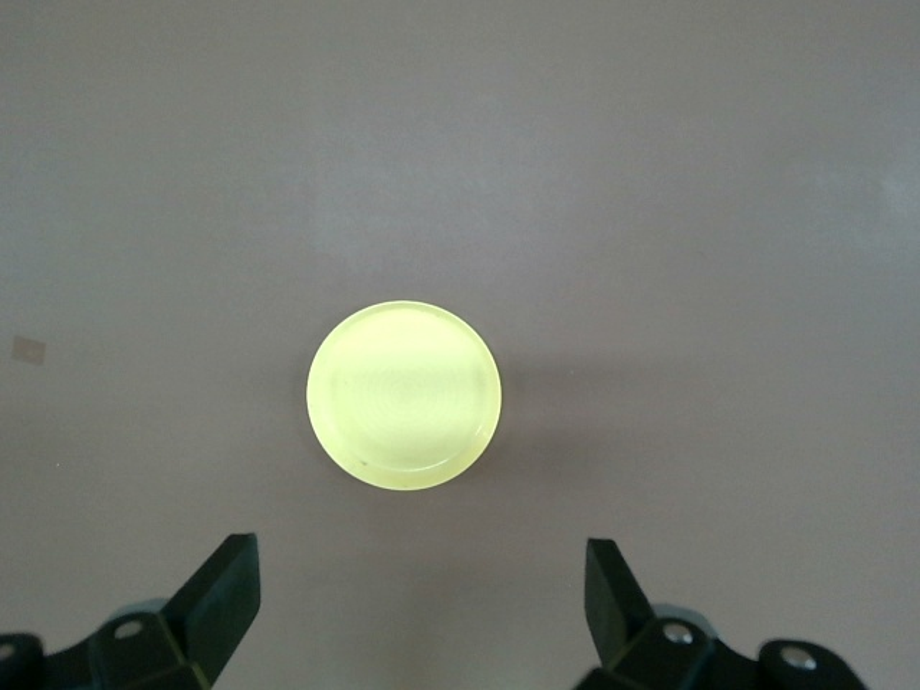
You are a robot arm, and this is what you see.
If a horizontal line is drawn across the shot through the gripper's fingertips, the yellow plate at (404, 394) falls above it.
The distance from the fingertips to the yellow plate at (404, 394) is 15 inches.
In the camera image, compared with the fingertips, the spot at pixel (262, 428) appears higher.
